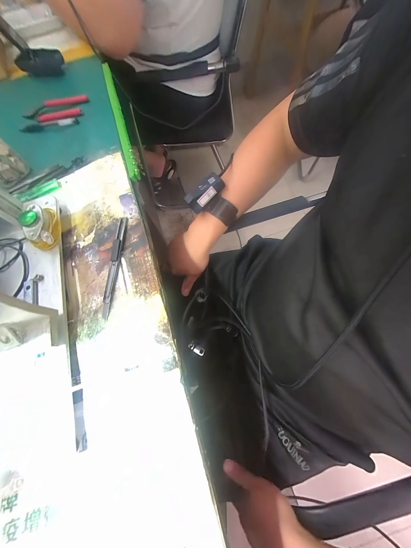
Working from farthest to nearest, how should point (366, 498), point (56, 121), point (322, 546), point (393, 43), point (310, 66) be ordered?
point (310, 66)
point (56, 121)
point (366, 498)
point (322, 546)
point (393, 43)

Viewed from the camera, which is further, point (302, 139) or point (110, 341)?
point (302, 139)

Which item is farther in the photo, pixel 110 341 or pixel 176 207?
pixel 176 207

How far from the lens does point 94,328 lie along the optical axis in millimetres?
252

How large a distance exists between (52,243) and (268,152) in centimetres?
35.9

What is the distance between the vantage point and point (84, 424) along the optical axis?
0.221 m

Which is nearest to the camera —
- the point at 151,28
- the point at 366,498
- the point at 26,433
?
the point at 26,433

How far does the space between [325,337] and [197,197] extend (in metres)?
0.269

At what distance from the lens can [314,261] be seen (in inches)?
8.99

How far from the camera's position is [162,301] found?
0.846 ft

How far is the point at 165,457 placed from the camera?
23.1 cm

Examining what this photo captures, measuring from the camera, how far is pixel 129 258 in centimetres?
28.2

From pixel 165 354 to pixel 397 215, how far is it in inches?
10.43

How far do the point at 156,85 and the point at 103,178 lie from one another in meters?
0.505

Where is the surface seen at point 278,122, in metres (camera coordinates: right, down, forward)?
(0.114, -0.237, 0.314)

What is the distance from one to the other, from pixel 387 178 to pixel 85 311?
357mm

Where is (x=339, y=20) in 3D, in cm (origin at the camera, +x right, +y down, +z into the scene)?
(52.2, -99.2, 78.6)

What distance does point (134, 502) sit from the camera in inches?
8.17

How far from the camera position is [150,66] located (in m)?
0.579

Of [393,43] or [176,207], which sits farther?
[176,207]

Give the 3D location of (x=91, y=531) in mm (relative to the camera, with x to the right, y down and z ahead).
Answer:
(-109, 248, 193)

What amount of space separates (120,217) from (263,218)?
0.302 m

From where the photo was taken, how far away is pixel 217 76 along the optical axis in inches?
25.10
